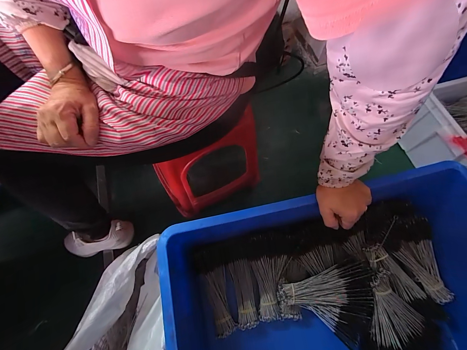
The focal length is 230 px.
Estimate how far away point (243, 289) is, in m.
0.513
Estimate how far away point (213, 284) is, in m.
0.507
